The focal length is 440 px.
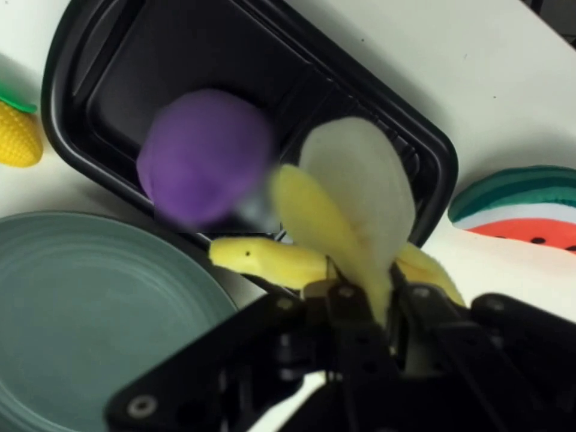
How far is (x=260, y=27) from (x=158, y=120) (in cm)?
8.3

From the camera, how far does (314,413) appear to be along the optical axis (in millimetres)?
86

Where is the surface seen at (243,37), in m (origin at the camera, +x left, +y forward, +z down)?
(0.027, 0.264, -0.107)

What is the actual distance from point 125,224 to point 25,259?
0.302 ft

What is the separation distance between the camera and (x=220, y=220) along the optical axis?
0.980 ft

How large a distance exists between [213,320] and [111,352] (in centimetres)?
9.8

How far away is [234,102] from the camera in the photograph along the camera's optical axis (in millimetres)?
253

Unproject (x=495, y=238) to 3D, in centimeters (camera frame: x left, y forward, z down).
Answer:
(-15.0, 32.3, 1.6)

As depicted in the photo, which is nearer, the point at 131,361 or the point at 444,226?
the point at 444,226

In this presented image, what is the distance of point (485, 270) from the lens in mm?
332

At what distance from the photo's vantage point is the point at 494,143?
0.974 feet

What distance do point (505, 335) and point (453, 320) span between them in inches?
0.60

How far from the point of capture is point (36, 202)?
305 millimetres

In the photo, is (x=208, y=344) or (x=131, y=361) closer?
(x=208, y=344)

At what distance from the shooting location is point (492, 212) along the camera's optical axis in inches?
10.92

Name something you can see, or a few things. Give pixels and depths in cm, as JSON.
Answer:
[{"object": "purple plush toy", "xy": [207, 152], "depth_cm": 23.7}]

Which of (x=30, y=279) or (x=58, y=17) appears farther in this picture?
(x=30, y=279)

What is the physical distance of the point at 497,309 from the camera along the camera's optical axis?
118mm
